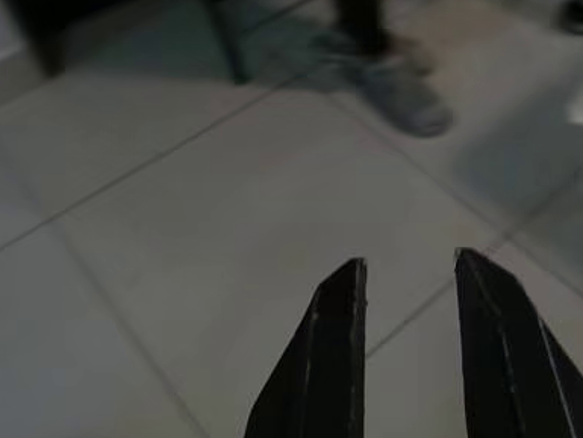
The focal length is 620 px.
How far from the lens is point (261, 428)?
0.076 m

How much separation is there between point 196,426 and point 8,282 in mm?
395

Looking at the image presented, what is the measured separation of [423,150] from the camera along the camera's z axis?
110.1 centimetres

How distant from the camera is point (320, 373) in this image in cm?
7.8

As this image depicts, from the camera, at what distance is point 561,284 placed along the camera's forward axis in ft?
2.976

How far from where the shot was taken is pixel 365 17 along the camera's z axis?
1.072 metres

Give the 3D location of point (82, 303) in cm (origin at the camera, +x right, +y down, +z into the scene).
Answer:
(-31.3, 12.8, 98.8)

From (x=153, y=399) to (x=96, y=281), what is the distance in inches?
8.79

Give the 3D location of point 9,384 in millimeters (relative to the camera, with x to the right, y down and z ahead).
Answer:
(-391, 231, 928)

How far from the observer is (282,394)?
0.256 ft

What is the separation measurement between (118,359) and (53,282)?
182mm

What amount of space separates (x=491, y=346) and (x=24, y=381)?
961mm

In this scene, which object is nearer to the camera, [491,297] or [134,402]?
[491,297]

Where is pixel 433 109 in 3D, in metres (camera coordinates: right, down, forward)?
(0.260, -0.199, 1.106)

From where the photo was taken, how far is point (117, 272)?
1.014 m

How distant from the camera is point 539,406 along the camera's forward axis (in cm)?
6.9

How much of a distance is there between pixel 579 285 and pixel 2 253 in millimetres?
912

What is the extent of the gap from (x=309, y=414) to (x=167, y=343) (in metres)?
0.896

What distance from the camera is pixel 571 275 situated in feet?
2.999
